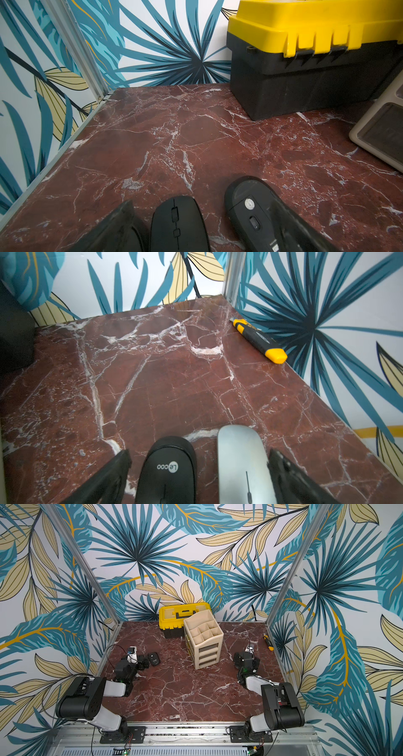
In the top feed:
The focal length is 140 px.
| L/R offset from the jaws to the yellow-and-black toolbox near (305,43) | 0.137 metres to the right. |
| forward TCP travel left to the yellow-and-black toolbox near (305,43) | 0.148 metres. |
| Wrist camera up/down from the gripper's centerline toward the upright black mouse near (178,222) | Down. |
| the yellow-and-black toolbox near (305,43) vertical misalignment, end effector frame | 0.094 metres up. |
